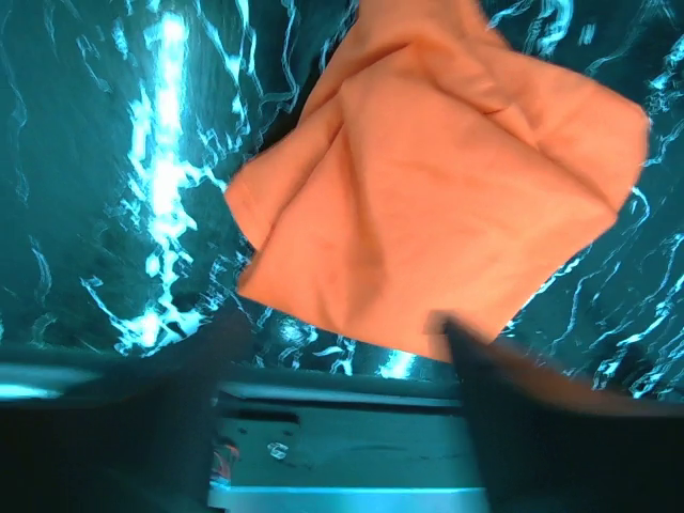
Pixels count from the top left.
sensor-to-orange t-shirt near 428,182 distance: 222 millimeters
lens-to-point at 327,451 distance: 409 millimeters
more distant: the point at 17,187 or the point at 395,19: the point at 17,187
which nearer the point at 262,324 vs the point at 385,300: the point at 385,300
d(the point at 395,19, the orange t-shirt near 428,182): 80 millimeters
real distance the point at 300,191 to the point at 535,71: 148 millimeters
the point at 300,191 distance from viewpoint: 234 millimeters
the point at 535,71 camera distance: 231 millimeters
